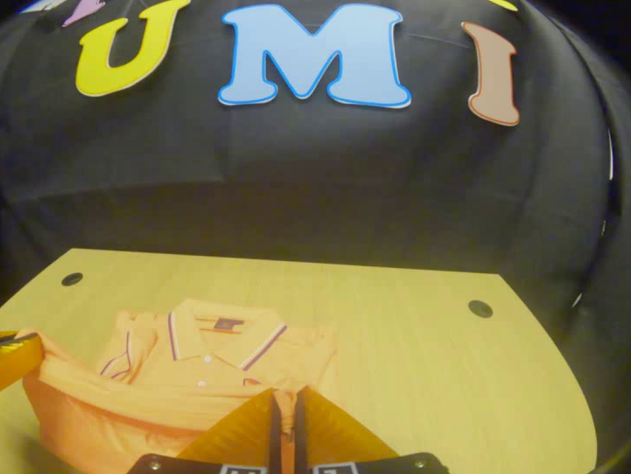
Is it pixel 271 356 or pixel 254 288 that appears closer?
pixel 271 356

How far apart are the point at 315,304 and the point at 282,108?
1.286 feet

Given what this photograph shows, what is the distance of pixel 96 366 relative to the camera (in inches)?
9.56

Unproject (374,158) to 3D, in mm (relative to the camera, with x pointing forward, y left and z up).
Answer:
(488, -110, 165)

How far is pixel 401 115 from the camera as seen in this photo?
17.80 inches

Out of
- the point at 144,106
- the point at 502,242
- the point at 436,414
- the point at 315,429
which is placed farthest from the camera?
the point at 502,242

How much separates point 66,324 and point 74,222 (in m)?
0.377

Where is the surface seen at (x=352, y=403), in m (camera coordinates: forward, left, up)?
(0.265, -0.049, -0.214)

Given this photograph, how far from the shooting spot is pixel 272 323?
37.3 centimetres

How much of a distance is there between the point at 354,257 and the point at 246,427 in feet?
1.637

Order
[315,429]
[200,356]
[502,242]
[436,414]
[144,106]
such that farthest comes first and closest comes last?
[502,242], [144,106], [200,356], [436,414], [315,429]

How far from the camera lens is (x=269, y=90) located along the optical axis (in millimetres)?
439

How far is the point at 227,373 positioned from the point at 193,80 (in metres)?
0.571

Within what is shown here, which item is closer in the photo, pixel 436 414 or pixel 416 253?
pixel 436 414

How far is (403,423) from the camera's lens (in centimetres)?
23.7

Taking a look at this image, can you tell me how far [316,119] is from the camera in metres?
0.461

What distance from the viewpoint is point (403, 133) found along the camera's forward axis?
18.34 inches

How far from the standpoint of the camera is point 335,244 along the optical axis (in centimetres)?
56.0

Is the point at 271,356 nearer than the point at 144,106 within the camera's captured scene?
Yes

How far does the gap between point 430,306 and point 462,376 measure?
16.7cm

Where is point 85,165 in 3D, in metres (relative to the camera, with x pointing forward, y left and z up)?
(0.474, 0.530, 0.221)

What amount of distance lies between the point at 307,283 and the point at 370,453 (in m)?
0.428

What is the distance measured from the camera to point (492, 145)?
468mm
